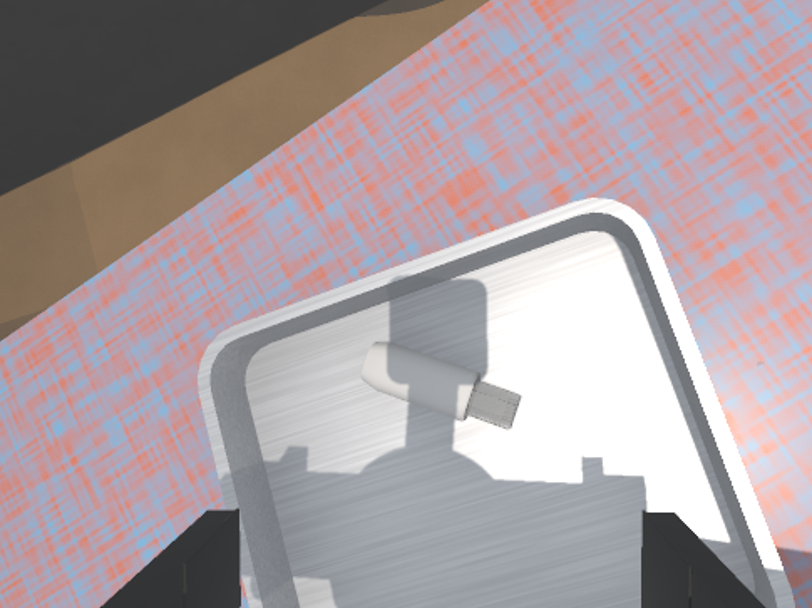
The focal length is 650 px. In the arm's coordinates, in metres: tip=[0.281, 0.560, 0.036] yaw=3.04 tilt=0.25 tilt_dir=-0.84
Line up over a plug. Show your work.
Plug: at (437, 386)
Going straight down, the gripper lands at: (487, 502)
Offset right in the image ≈ -0.014 m
Offset up in the image ≈ 0.039 m
Image right, in the arm's axes = (cos(yaw), sin(yaw)) = (cos(3.04), sin(3.04)) = (-0.995, 0.101)
Image up, in the arm's axes = (-sin(yaw), cos(yaw)) = (-0.101, -0.995)
Move = offset right × image right + offset up × image up = -0.014 × (-0.995, 0.101) + 0.039 × (-0.101, -0.995) = (0.010, -0.040) m
Target = tip + move = (0.281, 0.560) + (0.010, -0.040) = (0.291, 0.520) m
Length of the move = √(0.010² + (-0.040)²) = 0.041 m
Lined up to begin with (within 0.02 m)? 0.041 ≥ 0.02, so no
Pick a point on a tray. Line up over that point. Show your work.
Tray: at (472, 511)
Going straight down, the gripper lands at: (487, 502)
Offset right in the image ≈ -0.005 m
Offset up in the image ≈ -0.002 m
Image right, in the arm's axes = (cos(yaw), sin(yaw)) = (cos(3.04), sin(3.04)) = (-0.995, 0.101)
Image up, in the arm's axes = (-sin(yaw), cos(yaw)) = (-0.101, -0.995)
Move = offset right × image right + offset up × image up = -0.005 × (-0.995, 0.101) + (-0.002) × (-0.101, -0.995) = (0.005, 0.001) m
Target = tip + move = (0.281, 0.560) + (0.005, 0.001) = (0.286, 0.561) m
Length of the move = √(0.005² + 0.001²) = 0.005 m
Lined up to begin with (within 0.02 m)? 0.005 < 0.02, so yes
